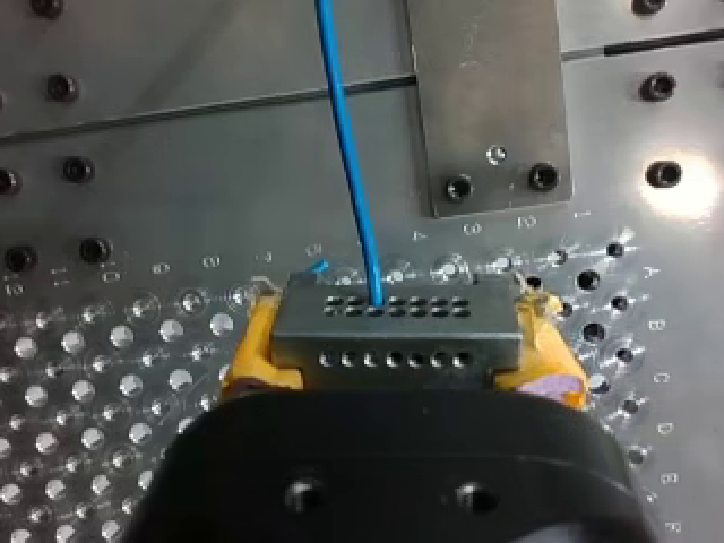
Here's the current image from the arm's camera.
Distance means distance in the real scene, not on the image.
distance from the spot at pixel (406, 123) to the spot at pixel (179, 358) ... 127 mm
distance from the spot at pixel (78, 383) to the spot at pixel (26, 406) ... 25 mm
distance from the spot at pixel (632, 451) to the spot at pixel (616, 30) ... 156 mm
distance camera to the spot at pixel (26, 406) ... 283 mm
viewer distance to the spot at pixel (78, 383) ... 279 mm
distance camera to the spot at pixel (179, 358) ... 272 mm
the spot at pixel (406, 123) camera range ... 249 mm
